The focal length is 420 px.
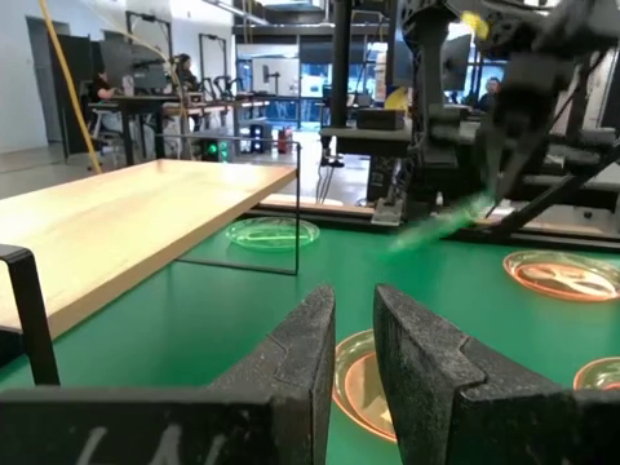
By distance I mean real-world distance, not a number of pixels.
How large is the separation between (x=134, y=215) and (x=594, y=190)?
1.028m

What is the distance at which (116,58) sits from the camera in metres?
3.642

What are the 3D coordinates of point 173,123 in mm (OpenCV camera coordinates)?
(-1363, -1094, 4220)

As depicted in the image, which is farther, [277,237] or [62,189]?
[277,237]

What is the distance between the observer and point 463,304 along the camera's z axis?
0.518 meters

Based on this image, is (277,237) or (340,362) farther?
(277,237)

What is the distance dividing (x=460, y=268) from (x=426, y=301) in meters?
0.133

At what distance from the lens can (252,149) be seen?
4612 mm

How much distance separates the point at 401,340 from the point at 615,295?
1.942 ft

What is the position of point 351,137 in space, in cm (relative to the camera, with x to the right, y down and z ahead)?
(11.6, -26.1, 115.3)

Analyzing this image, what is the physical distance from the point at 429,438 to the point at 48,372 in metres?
0.182

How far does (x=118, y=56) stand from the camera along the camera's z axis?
3.647 meters

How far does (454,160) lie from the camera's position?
488 millimetres

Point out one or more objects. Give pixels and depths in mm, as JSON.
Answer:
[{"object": "shelf", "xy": [96, 233], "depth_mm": 296}]

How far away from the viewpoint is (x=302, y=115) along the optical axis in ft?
14.745

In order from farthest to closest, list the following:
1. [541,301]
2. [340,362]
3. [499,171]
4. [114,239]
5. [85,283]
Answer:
[541,301]
[499,171]
[340,362]
[114,239]
[85,283]

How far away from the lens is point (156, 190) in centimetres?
40.9

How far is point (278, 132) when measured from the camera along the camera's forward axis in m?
4.533
